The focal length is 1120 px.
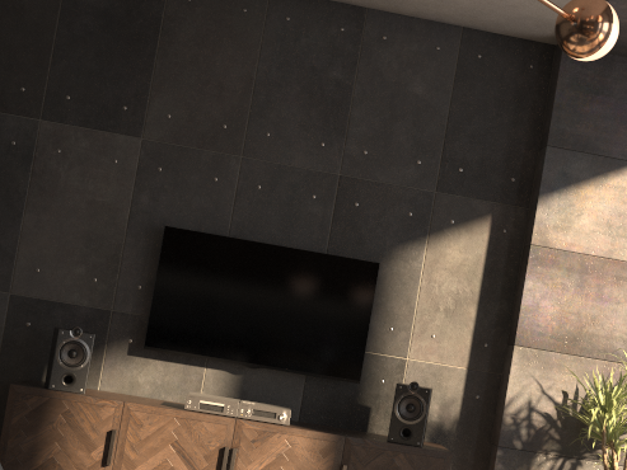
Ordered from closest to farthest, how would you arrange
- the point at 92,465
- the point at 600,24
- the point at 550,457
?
the point at 600,24 → the point at 92,465 → the point at 550,457

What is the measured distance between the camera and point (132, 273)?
6.64 metres

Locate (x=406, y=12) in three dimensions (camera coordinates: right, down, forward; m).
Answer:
(0.56, -1.32, 6.77)

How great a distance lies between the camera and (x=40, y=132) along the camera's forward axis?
6692 mm

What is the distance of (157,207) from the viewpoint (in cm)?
668

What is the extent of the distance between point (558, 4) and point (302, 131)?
1.66 m

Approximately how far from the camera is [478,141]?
678 centimetres

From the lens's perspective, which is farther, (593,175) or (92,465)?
(593,175)

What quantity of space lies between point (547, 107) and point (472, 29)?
65 centimetres

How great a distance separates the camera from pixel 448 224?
6.74 meters

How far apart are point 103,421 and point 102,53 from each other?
2162 millimetres

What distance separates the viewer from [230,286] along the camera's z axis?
259 inches

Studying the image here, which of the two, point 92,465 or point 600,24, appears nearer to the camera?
point 600,24

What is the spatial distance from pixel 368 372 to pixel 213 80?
6.40 feet

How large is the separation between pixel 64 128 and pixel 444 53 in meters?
2.28

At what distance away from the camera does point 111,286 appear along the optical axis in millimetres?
6633

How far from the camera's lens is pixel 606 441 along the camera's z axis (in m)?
6.13

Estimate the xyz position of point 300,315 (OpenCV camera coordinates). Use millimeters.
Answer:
(-72, 474, 6577)

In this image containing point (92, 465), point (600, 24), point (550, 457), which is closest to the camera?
point (600, 24)

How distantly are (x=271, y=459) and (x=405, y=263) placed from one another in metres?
1.45

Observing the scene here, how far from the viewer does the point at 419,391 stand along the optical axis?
20.2 ft

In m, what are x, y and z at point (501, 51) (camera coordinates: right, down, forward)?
(1.14, -1.11, 6.83)
